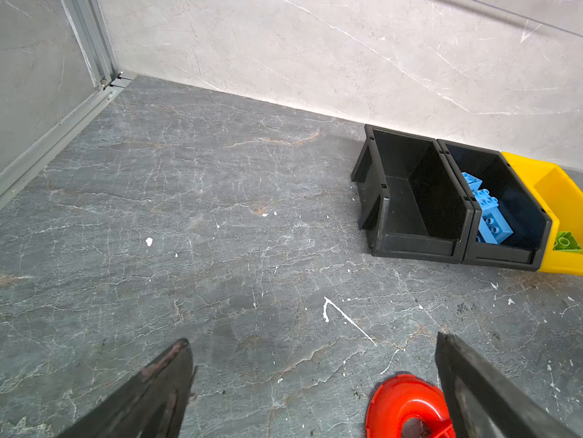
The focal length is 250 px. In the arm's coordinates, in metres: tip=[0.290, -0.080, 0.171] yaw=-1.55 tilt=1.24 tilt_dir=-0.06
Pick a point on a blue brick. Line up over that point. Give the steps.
Blue brick: pixel (501, 231)
Where the gripper would land: (275, 420)
Gap right in the picture ≈ 0.304 m
Gap up in the picture ≈ 0.204 m
Picture right, in the arm's axes = (cos(yaw), sin(yaw)) = (cos(-1.55), sin(-1.55)) = (0.021, -1.000)
Picture up, in the arm's axes = (-sin(yaw), cos(yaw)) = (1.000, 0.021)
Move = gap right * picture right + gap up * picture up = 0.304 * (0.021, -1.000) + 0.204 * (1.000, 0.021) = (0.210, -0.300) m
Goal = tip + move = (0.290, -0.080) + (0.210, -0.300) = (0.500, -0.380) m
Distance to move = sqrt(0.210^2 + (-0.300)^2) = 0.366 m
Lined up before moving (within 0.02 m)? 0.366 >= 0.02, so no
